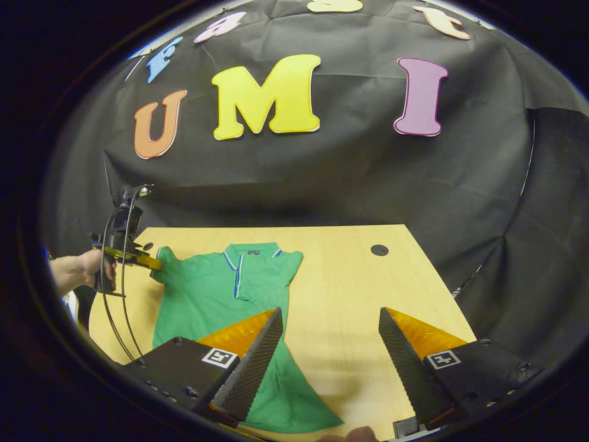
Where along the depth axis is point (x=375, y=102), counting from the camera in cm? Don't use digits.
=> forty-two centimetres
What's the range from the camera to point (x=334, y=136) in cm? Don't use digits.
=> fifty-one centimetres
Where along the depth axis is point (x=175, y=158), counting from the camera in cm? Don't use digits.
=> sixty-one centimetres
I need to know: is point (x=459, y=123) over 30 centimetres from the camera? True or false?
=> true
